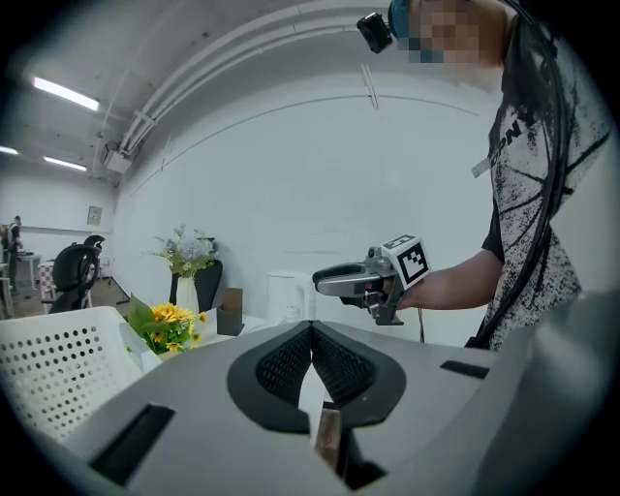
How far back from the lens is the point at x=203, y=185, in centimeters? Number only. 103.2
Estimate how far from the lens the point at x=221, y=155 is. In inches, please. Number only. 39.1
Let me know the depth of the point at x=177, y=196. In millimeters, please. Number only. 1145
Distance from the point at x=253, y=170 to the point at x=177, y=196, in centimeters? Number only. 99.2
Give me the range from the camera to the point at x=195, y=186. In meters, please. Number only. 1.066
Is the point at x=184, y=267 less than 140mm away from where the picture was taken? no
